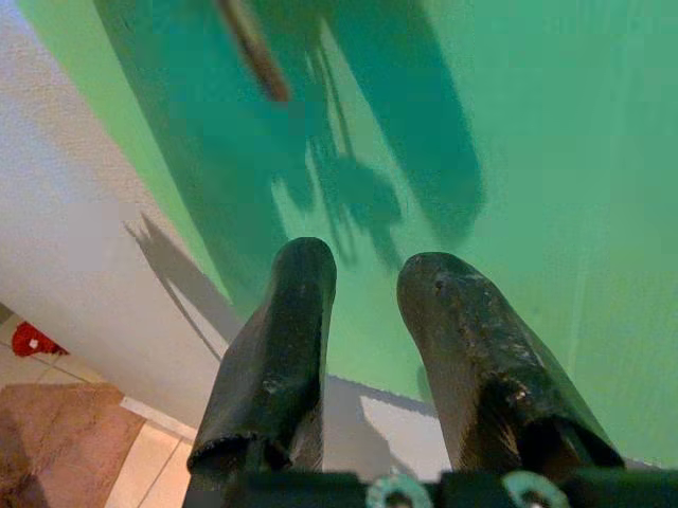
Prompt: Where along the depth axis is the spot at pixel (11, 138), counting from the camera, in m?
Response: About 0.283 m.

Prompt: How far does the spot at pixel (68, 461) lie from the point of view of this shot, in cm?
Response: Depth: 88.7 cm.

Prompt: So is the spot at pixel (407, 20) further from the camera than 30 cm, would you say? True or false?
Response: False

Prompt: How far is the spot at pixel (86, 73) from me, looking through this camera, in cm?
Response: Around 19.0 cm.

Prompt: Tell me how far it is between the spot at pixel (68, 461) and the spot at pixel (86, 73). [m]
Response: Just about 0.983 m.

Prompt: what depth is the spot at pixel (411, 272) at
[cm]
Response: Roughly 10.8 cm from the viewpoint.

